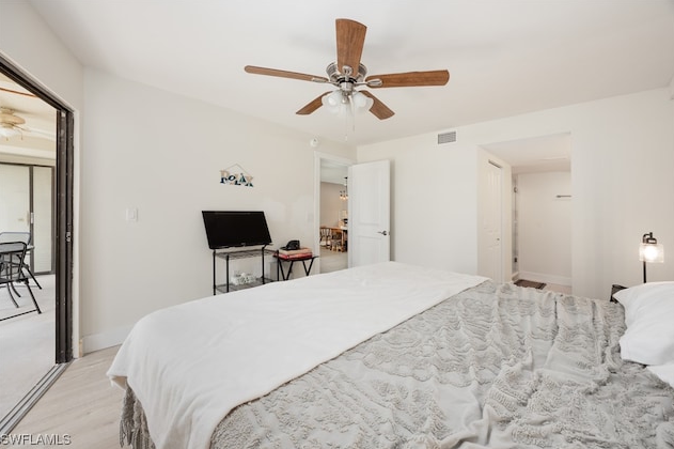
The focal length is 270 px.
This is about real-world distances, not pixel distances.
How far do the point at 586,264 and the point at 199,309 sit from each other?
372cm

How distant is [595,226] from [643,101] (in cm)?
125

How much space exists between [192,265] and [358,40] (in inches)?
106

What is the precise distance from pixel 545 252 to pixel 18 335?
7481 millimetres

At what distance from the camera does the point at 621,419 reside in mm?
717

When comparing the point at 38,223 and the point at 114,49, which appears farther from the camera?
the point at 38,223

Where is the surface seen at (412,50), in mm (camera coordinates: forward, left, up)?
(2016, -564, 1289)

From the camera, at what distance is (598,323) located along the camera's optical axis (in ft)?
4.39

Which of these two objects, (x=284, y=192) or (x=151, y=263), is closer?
(x=151, y=263)

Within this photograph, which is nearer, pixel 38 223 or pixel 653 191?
pixel 653 191

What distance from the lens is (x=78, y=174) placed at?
2.29 m

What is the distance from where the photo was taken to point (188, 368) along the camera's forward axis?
930mm

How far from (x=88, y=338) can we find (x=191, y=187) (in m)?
1.62

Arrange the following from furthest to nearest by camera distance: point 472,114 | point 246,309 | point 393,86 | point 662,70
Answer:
point 472,114
point 662,70
point 393,86
point 246,309

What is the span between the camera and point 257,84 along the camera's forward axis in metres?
2.59

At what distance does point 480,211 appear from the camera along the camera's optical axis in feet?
12.0

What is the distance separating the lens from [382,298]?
1704 millimetres

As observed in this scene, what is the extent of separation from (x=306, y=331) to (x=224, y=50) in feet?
6.92

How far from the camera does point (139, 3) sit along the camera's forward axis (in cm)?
163

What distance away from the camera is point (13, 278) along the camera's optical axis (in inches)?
124

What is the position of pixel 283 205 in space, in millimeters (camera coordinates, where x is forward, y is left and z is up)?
(3833, 750, 263)

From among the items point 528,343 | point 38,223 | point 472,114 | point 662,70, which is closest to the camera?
point 528,343

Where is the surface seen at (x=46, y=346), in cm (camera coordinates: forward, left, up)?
(243, 257, -108)
